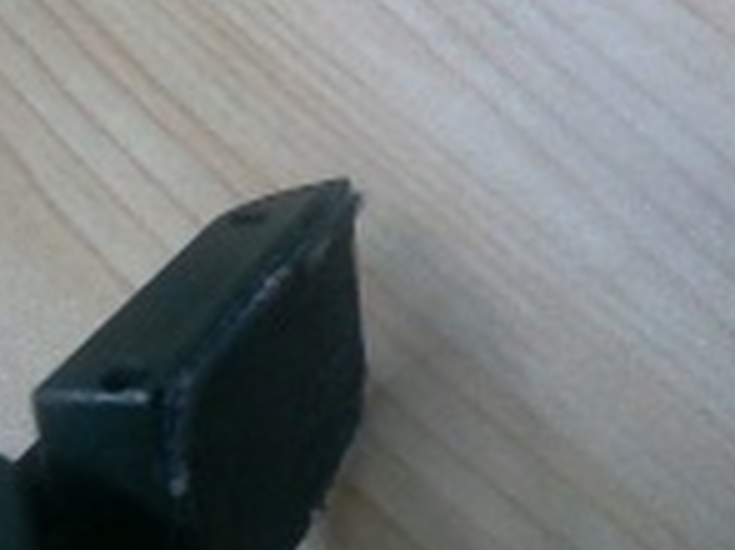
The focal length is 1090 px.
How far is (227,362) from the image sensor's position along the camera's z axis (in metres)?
0.07

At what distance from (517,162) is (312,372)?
41mm

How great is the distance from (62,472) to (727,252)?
0.07 m

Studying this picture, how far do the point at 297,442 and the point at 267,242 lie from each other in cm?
1.5

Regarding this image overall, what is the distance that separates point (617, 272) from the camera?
10.8 cm

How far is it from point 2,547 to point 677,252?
6.8 centimetres

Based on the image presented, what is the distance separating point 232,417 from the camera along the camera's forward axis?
2.93 inches

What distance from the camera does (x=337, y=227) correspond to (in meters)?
0.09

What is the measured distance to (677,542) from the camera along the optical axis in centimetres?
9.6

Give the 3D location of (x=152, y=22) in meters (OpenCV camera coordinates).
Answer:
(-0.024, -0.030, 0.135)

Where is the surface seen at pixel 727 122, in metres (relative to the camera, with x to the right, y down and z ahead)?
(0.039, -0.016, 0.112)

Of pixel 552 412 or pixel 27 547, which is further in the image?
pixel 552 412

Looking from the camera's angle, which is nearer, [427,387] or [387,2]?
[427,387]

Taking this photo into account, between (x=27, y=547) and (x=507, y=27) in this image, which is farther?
(x=507, y=27)

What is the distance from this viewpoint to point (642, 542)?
0.316ft

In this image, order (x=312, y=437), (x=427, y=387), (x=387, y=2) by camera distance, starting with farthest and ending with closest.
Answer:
(x=387, y=2) > (x=427, y=387) > (x=312, y=437)

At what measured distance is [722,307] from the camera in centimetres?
10.4

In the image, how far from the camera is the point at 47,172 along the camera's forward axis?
0.13 meters

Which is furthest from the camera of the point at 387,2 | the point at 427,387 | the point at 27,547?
the point at 387,2

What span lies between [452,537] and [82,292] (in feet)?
0.15

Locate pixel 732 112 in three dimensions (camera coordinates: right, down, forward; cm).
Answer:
(4.0, -1.8, 11.3)

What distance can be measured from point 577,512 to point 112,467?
46mm

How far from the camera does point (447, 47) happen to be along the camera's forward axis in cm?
12.4
